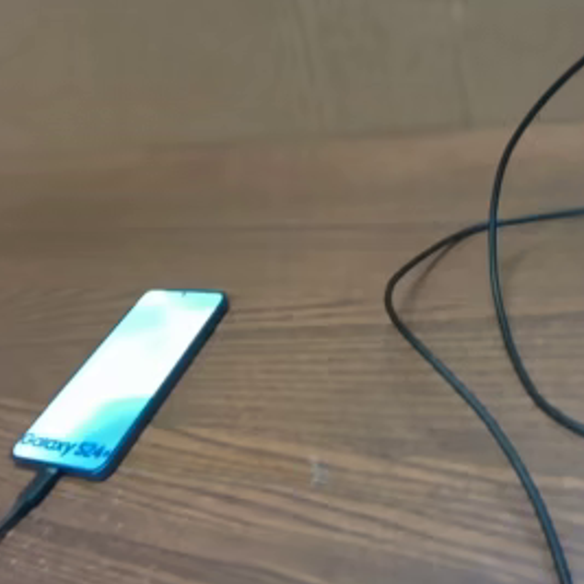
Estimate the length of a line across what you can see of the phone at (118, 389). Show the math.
Actual size ≈ 15.2 cm
Edge pixels: (58, 466), (197, 292)
Size in pixels = sqrt((197 - 58)^2 + (466 - 292)^2) = 223 px
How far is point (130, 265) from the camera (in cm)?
60.1
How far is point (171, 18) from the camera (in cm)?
73.5
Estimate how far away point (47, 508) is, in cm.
38.9
